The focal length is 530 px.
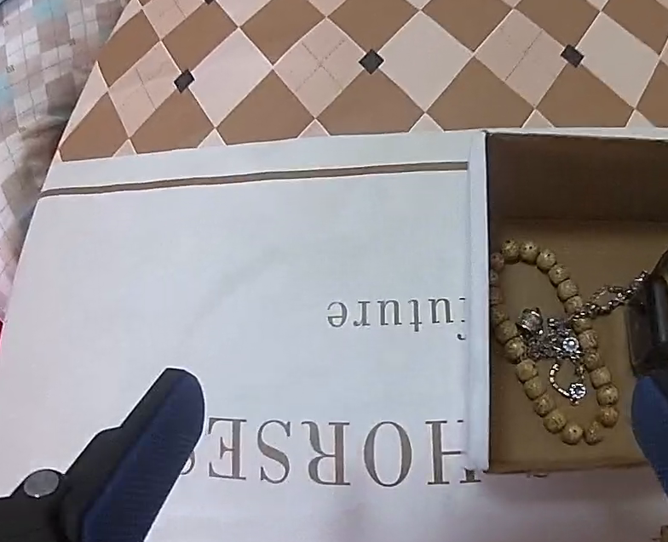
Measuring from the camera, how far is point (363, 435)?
0.222m

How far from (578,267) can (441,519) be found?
0.431 feet

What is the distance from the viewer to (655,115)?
0.812 ft

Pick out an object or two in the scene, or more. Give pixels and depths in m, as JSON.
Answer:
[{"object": "printed white cloth", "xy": [258, 288], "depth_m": 0.255}]

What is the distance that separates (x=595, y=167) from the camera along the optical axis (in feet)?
0.622

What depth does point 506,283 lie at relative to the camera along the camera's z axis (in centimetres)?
23.0

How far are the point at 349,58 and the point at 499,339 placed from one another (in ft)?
0.614

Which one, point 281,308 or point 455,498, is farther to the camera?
point 281,308

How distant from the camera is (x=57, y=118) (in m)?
0.361

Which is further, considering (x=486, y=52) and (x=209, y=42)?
(x=209, y=42)

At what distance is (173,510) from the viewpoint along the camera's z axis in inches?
8.83

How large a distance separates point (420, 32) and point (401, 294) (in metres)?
0.167

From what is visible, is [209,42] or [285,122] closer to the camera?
[285,122]

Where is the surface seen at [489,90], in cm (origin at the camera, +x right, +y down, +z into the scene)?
(8.6, -10.1, 27.1)

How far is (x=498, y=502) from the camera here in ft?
0.658

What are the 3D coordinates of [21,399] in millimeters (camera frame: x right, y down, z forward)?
(-182, 77, 257)

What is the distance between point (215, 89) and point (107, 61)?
0.348 feet

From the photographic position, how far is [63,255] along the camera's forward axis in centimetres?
28.5
